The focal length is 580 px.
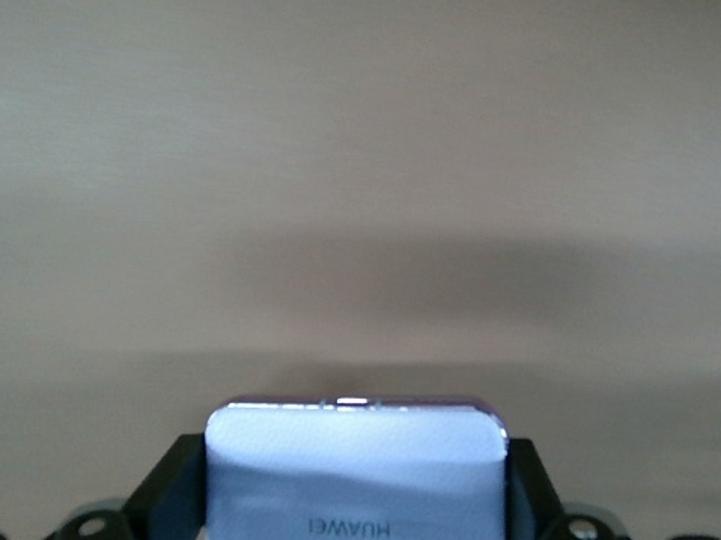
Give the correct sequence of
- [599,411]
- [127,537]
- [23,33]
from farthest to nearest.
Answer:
[599,411] > [23,33] > [127,537]

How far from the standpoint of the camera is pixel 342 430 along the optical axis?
14.3cm

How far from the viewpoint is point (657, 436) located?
0.738ft

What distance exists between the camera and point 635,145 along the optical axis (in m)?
0.209

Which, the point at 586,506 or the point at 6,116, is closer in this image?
the point at 6,116

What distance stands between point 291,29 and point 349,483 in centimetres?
14.7

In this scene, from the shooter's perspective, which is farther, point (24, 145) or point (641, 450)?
point (641, 450)

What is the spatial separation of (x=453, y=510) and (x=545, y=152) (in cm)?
13.0

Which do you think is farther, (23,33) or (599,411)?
(599,411)

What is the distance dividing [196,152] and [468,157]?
0.096 m

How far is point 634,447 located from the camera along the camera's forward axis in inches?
8.87

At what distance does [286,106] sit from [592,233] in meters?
0.121

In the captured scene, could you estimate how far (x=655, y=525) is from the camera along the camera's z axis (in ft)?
0.754

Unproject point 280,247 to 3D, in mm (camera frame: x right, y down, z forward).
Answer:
(-28, -8, 209)

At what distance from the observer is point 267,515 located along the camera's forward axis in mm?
144

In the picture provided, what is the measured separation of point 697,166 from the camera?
211 millimetres

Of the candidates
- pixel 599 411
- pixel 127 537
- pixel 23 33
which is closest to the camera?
pixel 127 537

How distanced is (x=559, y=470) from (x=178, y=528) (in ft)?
0.490

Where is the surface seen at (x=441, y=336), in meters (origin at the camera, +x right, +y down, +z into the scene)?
(0.030, 0.024, 0.216)

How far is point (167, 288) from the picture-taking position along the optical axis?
210mm

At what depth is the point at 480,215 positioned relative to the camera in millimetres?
210

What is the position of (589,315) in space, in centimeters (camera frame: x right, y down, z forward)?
(8.7, 1.7, 21.7)

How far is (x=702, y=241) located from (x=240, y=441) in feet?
0.601
